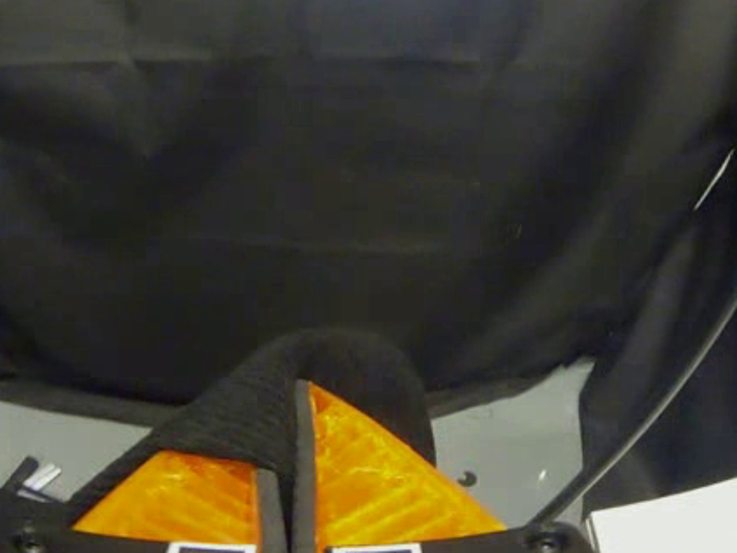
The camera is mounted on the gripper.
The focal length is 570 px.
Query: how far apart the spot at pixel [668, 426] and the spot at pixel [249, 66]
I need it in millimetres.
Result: 1088
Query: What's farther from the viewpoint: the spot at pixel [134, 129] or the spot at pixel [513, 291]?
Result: spot at pixel [513, 291]
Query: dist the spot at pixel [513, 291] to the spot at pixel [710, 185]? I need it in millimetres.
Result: 453
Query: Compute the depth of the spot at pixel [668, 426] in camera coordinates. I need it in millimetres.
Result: 981
